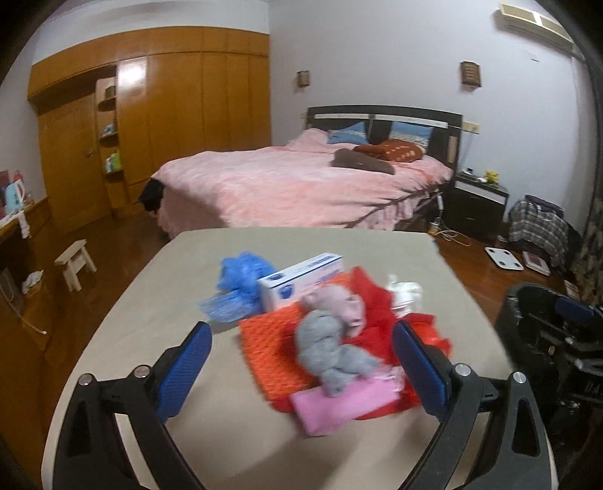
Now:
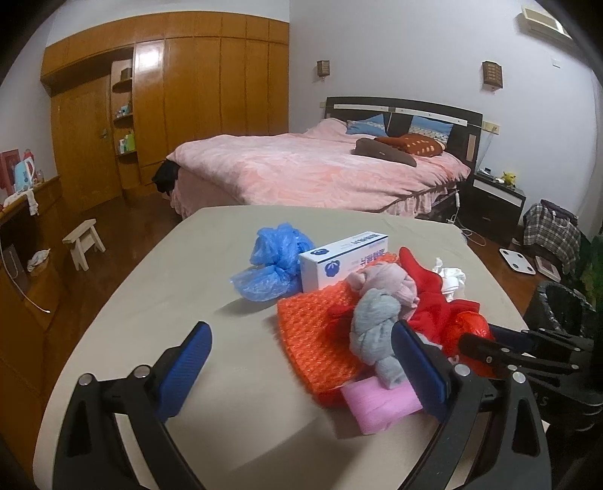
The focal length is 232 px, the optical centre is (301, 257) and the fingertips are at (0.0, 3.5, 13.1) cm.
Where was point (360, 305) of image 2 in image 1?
[301, 326]
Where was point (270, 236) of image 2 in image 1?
[232, 265]
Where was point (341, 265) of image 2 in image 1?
[296, 287]
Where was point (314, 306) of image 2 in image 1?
[270, 325]
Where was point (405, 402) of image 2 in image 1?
[347, 408]
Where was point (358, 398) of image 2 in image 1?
[304, 405]
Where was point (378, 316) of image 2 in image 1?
[317, 335]
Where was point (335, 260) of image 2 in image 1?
[289, 283]
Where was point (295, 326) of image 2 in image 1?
[255, 343]
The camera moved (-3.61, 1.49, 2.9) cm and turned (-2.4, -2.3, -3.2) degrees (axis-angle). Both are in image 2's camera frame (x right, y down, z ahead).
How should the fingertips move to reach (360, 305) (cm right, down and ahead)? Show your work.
Match in image 1: (301, 326)
Lens distortion: small
Corrected for the turn = (301, 326) rotated by (2.4, 2.3, 3.2) degrees = (307, 316)
Parallax in x = 307 - 360 = -53 px
Pixels from centre = 307 - 301 = 6 px
Depth = (focal length * move right - pixels from centre * move ahead) / parallax = (232 * (-3.61) - 6 * 2.9) / (-53) = (-837.52 - 17.4) / (-53) = -854.92 / (-53) = 16.1 cm
Right of the camera: about 4.2 cm
Down from the camera: about 3.5 cm
From the fingertips = (right, down, depth) - fingertips = (4.2, 3.5, 16.1) - (0.0, 3.5, 13.1) = (4.2, 0.0, 3.0) cm
Is that point where the fingertips would close? no
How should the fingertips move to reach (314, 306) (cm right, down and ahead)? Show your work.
Match in image 1: (270, 325)
Lens distortion: small
Corrected for the turn = (270, 325) rotated by (2.4, 2.3, 3.2) degrees = (276, 313)
Parallax in x = 276 - 314 = -38 px
Pixels from centre = 276 - 301 = -25 px
Depth = (focal length * move right - pixels from centre * move ahead) / parallax = (232 * (-3.61) - (-25) * 2.9) / (-38) = (-837.52 - (-72.5)) / (-38) = -765.02 / (-38) = 20.1 cm
Right of the camera = (x - centre x) * depth / focal length = (314 - 301) * 20.1 / 232 = 1.1 cm
Down from the camera = (y - centre y) * depth / focal length = (306 - 257) * 20.1 / 232 = 4.2 cm
From the fingertips = (right, down, depth) - fingertips = (1.1, 4.2, 20.1) - (0.0, 3.5, 13.1) = (1.1, 0.7, 7.0) cm
Is that point where the fingertips would close? no
